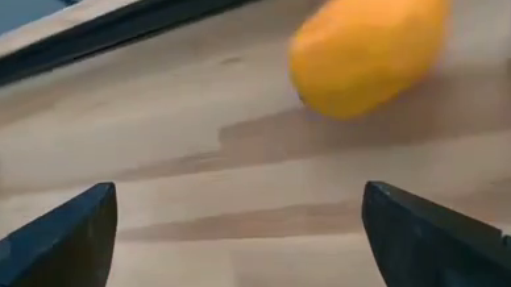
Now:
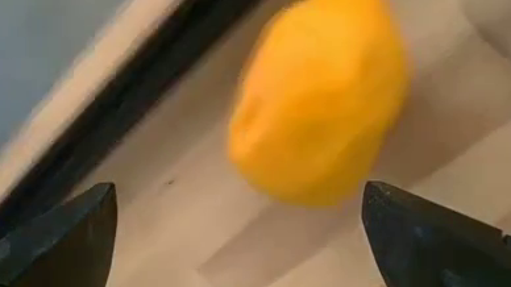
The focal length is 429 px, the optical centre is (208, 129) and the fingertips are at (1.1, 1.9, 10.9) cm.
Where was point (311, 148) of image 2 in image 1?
[347, 64]
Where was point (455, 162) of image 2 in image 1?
[445, 142]
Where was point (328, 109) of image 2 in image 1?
[369, 42]
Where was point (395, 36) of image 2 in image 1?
[440, 22]
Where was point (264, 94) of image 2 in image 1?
[333, 16]
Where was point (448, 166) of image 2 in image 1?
[439, 142]
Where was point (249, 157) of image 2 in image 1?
[302, 56]
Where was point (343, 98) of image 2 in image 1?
[382, 38]
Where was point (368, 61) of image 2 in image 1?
[411, 24]
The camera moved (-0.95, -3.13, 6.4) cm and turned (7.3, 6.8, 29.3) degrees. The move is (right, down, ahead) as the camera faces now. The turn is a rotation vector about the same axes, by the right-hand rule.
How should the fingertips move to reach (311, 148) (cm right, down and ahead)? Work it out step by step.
In image 1: (347, 64)
Lens distortion: small
Corrected for the turn = (347, 64) rotated by (-7.3, -6.8, -29.3) degrees = (259, 73)
Parallax in y = 73 - 148 = -75 px
Pixels from centre = 73 - 129 = -56 px
Depth = (focal length * move down - pixels from centre * move ahead) / parallax = (429 * (-3.13) - (-56) * 6.4) / (-75) = (-1342.77 - (-358.4)) / (-75) = -984.37 / (-75) = 13.1 cm
Right of the camera = (x - centre x) * depth / focal length = (311 - 208) * 13.1 / 429 = 3.1 cm
Down from the camera = (y - centre y) * depth / focal length = (148 - 129) * 13.1 / 429 = 0.6 cm
From the fingertips = (right, down, depth) - fingertips = (3.1, 0.6, 13.1) - (1.1, 1.9, 10.9) = (2.0, -1.3, 2.2) cm
Between the fingers? no
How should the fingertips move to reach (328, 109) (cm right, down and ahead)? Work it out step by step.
In image 1: (369, 42)
Lens distortion: small
Corrected for the turn = (369, 42) rotated by (-7.3, -6.8, -29.3) degrees = (266, 46)
Parallax in y = 46 - 109 = -63 px
Pixels from centre = 46 - 129 = -83 px
Depth = (focal length * move down - pixels from centre * move ahead) / parallax = (429 * (-3.13) - (-83) * 6.4) / (-63) = (-1342.77 - (-531.2)) / (-63) = -811.57 / (-63) = 12.9 cm
Right of the camera = (x - centre x) * depth / focal length = (328 - 208) * 12.9 / 429 = 3.6 cm
Down from the camera = (y - centre y) * depth / focal length = (109 - 129) * 12.9 / 429 = -0.6 cm
From the fingertips = (right, down, depth) - fingertips = (3.6, -0.6, 12.9) - (1.1, 1.9, 10.9) = (2.5, -2.5, 2.0) cm
Between the fingers? no
